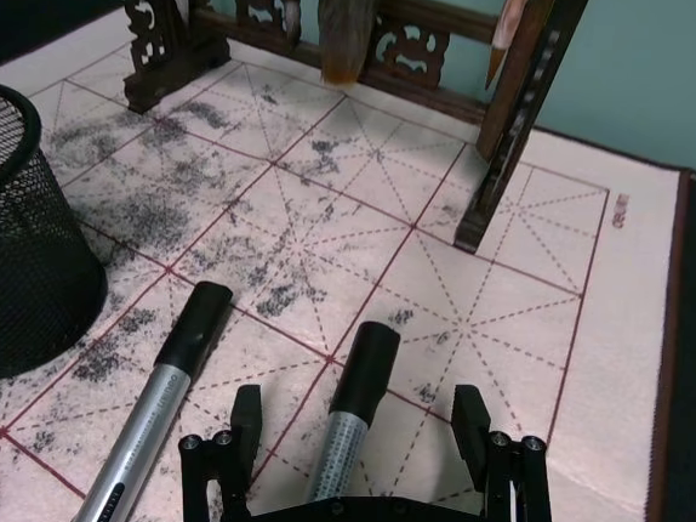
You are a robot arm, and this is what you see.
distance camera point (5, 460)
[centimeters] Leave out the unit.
18.7

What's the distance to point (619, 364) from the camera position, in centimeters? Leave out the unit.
23.4

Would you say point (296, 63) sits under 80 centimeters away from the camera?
Yes.

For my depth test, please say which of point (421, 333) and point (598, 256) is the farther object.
point (598, 256)

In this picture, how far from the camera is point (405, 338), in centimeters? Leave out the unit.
23.8

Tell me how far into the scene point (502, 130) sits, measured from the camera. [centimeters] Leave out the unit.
24.7

